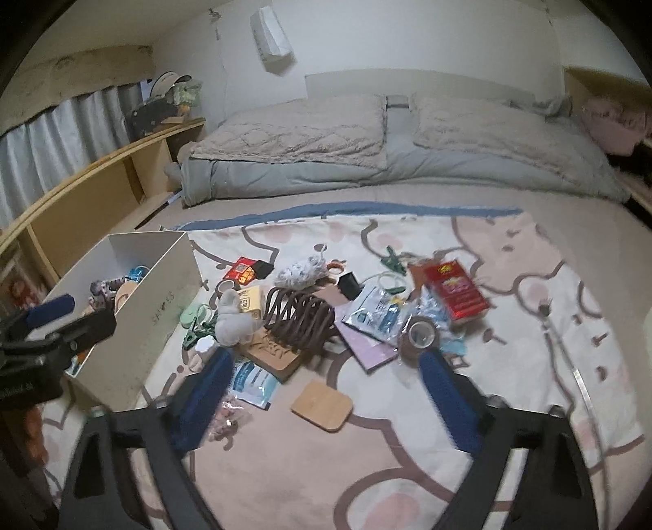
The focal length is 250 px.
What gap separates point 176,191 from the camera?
0.91 m

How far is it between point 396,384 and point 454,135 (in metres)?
0.79

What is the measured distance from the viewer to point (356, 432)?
207 millimetres

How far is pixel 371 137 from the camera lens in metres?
0.70

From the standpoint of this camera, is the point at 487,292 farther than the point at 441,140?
No

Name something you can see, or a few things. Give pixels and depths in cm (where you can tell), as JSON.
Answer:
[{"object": "brown wire rack", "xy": [299, 318]}, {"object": "wooden coaster", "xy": [322, 405], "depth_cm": 22.8}, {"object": "white box", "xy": [163, 301], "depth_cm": 32.5}, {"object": "tape roll", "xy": [419, 336], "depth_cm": 25.0}, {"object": "red box", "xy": [454, 291], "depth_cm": 27.7}]

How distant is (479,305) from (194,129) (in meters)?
1.45

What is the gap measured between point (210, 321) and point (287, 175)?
1.811 feet

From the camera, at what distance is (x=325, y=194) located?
2.336 feet

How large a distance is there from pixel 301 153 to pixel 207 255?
0.46 meters

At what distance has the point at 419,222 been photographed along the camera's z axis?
1.464ft

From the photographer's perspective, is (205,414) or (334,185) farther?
(334,185)

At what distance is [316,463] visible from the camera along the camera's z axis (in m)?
0.19

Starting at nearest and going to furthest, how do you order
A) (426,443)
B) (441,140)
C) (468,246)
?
(426,443), (468,246), (441,140)

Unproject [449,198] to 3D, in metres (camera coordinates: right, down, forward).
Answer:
(0.331, -0.224, 0.605)

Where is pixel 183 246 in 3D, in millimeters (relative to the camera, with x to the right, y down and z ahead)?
(-242, -58, 371)

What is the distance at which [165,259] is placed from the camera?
32.4 cm

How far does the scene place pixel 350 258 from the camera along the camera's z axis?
42.3 cm
